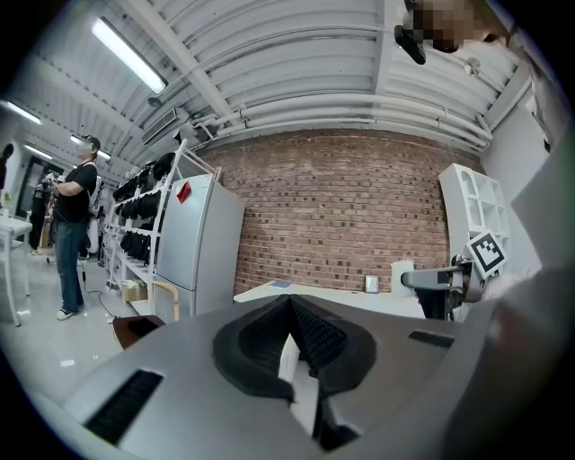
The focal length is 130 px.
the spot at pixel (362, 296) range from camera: 891 millimetres
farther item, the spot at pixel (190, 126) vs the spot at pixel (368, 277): The spot at pixel (190, 126)
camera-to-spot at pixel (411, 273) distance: 177 millimetres
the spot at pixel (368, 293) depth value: 975 millimetres
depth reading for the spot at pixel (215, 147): 1833 millimetres
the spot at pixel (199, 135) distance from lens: 1602 millimetres
